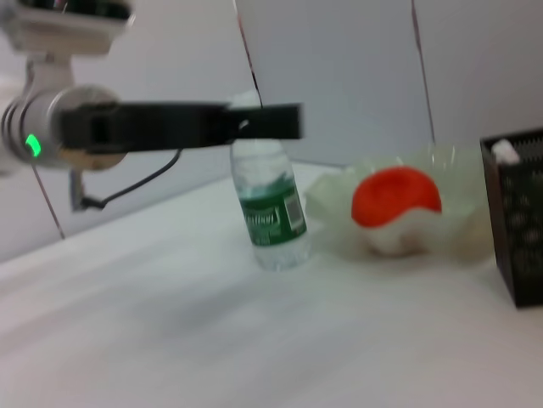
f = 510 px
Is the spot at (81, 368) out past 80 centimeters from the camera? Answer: No
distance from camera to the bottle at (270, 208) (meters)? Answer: 0.492 meters
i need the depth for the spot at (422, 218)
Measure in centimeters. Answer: 42.7 centimeters
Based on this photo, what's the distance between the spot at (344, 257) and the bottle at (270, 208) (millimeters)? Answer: 90 millimeters
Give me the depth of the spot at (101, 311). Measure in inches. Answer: 21.2 inches
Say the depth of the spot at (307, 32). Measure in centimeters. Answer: 78.0 centimeters
